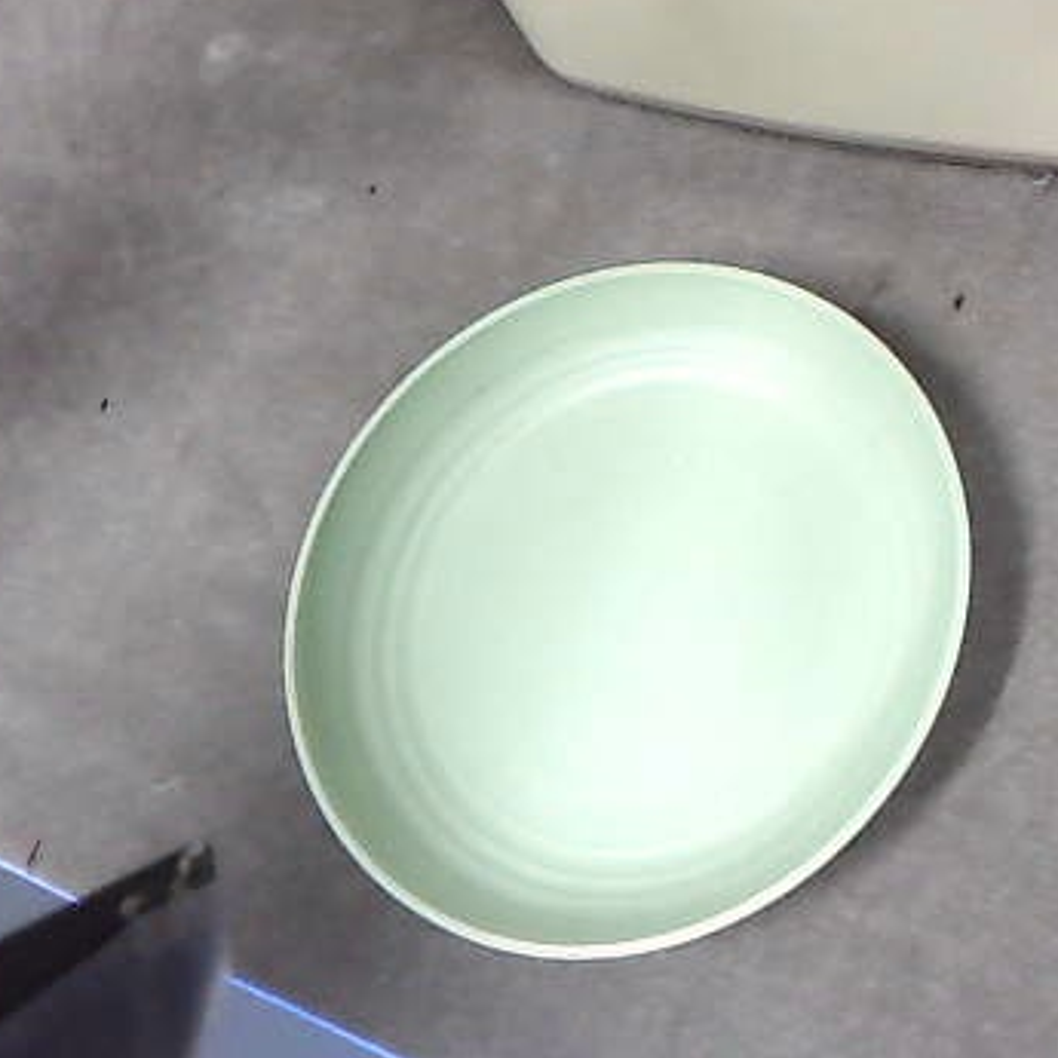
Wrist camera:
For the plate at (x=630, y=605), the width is 19.5 cm.
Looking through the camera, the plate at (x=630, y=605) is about 38.8 cm away.
